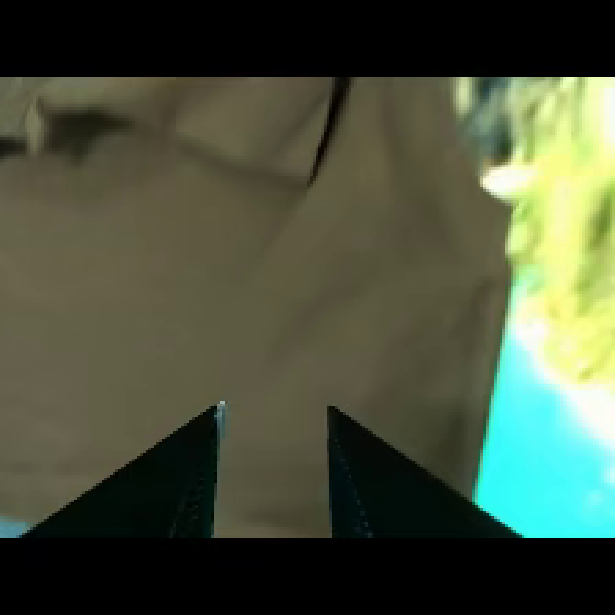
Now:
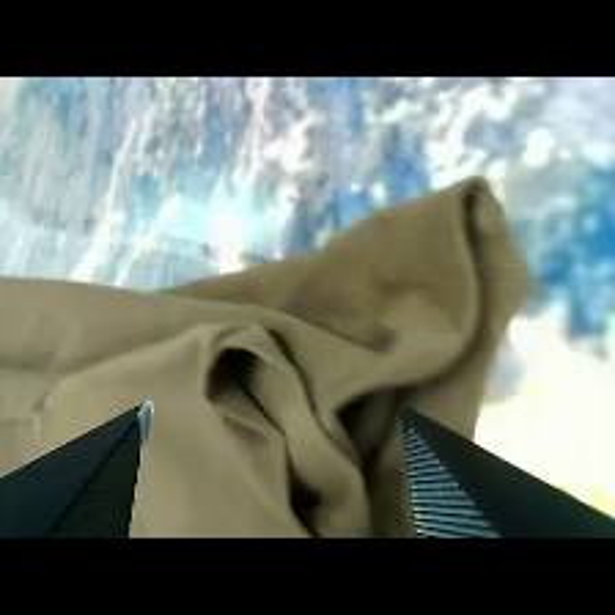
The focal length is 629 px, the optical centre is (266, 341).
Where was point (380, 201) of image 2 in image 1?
out of view
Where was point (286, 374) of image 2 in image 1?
out of view
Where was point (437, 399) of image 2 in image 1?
out of view
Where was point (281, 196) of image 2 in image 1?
out of view
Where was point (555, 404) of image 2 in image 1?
out of view
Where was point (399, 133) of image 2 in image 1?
out of view
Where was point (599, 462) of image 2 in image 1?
out of view
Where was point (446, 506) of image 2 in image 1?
on the gripper
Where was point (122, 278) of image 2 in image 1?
out of view
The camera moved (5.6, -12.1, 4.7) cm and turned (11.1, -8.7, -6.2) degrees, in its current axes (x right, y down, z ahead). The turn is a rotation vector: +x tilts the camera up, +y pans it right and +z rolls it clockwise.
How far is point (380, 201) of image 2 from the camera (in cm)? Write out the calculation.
In image 1: out of view, so can't triangulate
Depth by eye ~ 25.4 cm
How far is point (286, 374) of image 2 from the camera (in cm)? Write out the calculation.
In image 1: out of view, so can't triangulate
Depth by eye ~ 23.5 cm
